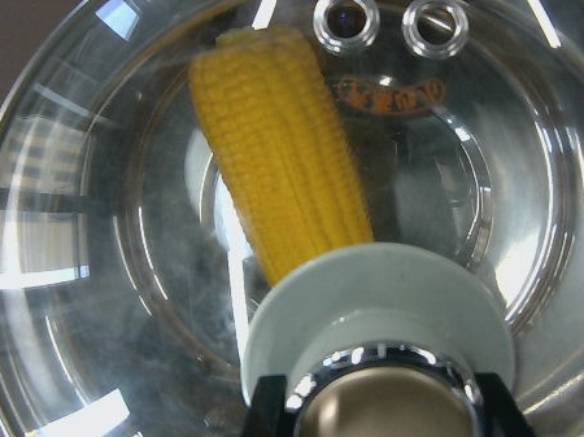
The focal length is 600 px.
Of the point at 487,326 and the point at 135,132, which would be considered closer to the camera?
the point at 487,326

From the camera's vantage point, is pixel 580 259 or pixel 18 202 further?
pixel 580 259

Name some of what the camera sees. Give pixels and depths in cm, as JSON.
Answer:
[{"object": "corn", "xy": [278, 173], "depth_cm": 21.9}]

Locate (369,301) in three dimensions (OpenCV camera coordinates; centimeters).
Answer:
(1.9, 2.1, 15.0)

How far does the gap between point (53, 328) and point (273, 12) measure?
0.439 feet

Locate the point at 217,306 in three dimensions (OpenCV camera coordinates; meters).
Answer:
(-0.035, 0.041, 0.289)

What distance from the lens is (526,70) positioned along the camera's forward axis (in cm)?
21.9

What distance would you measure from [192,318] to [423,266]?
0.16 metres

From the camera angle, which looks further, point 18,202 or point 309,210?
point 309,210

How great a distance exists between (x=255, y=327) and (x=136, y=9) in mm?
95

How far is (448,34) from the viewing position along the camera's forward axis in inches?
7.97

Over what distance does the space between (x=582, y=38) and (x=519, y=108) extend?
0.211ft

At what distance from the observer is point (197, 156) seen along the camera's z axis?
268 millimetres

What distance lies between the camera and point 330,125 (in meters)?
0.22

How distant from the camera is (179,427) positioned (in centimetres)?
24.7

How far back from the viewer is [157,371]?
257 millimetres

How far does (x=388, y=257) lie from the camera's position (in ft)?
0.48

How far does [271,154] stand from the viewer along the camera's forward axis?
21.7cm
